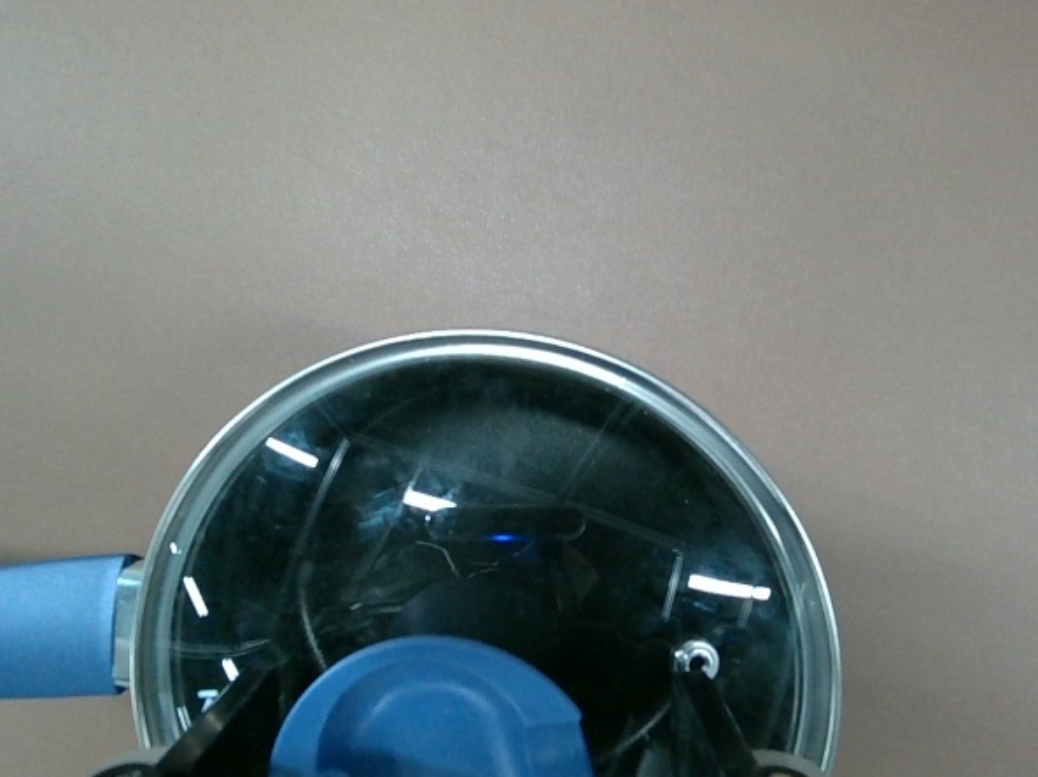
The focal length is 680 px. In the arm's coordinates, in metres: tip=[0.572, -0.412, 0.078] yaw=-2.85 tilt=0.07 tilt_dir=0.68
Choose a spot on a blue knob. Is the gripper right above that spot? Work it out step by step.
Blue knob: pixel (438, 735)
Going straight down, the gripper lands at: (477, 684)
Offset right in the picture ≈ -0.002 m
Offset up in the picture ≈ 0.011 m (as if seen from straight overhead; perspective puts the point's pixel below the landing spot)
Picture right, in the arm's axes = (cos(yaw), sin(yaw)) = (cos(-2.85), sin(-2.85)) = (-0.958, -0.287)
Picture up, in the arm's axes = (-sin(yaw), cos(yaw)) = (0.287, -0.958)
Move = offset right × picture right + offset up × picture up = -0.002 × (-0.958, -0.287) + 0.011 × (0.287, -0.958) = (0.005, -0.010) m
Goal = tip + move = (0.572, -0.412) + (0.005, -0.010) = (0.577, -0.422) m
Length of the move = √(0.005² + (-0.010)²) = 0.011 m
Lined up (within 0.02 m)? 0.011 < 0.02, so yes
